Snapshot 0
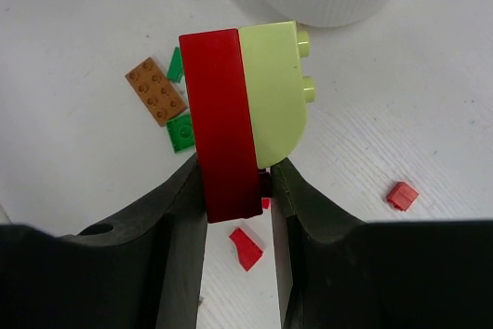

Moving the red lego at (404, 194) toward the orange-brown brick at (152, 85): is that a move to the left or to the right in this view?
left
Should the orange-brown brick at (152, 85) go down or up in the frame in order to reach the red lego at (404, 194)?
down
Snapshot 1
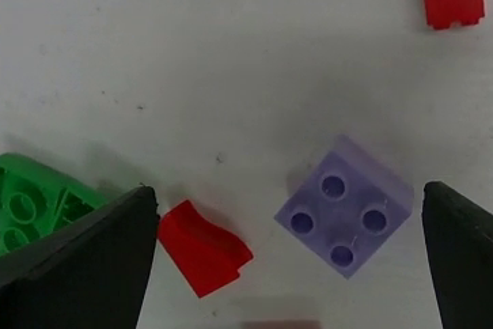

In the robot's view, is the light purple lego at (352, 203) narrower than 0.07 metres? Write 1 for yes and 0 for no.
1
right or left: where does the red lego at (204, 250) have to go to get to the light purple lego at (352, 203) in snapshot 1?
right
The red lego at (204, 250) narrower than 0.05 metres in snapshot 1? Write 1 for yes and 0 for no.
1
